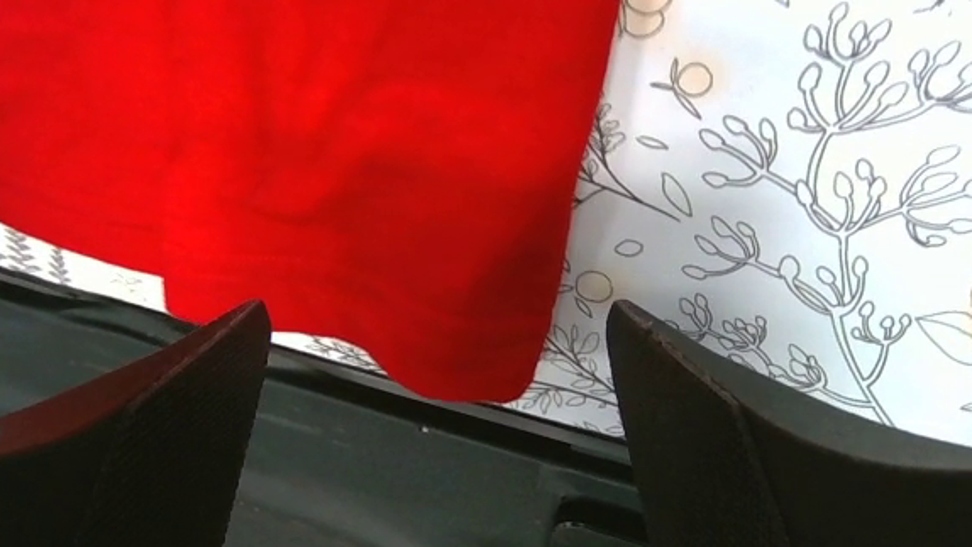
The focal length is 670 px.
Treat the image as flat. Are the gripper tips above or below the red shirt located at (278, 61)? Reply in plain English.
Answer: In the image, the gripper tips are below the red shirt located at (278, 61).
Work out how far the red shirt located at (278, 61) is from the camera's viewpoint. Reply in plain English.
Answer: About 16.1 centimeters.
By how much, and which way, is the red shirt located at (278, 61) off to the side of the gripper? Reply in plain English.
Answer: Roughly 3.9 centimeters left for the red shirt located at (278, 61).
